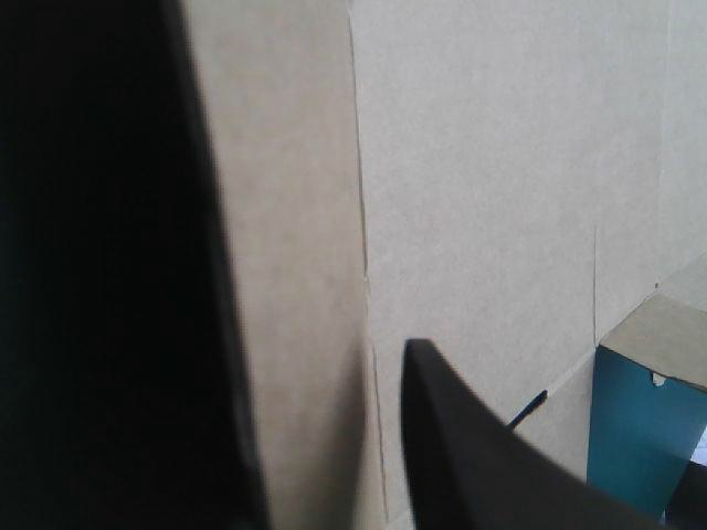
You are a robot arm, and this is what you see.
Measured from the camera, the spot at (505,403) is two hundred forty-one millimetres away.
From the spot at (426,438) to the box floor at (497,166) it is one hundred forty-three millimetres.
For the box floor at (497,166) versus the spot at (604,263), closer to the camera is the box floor at (497,166).
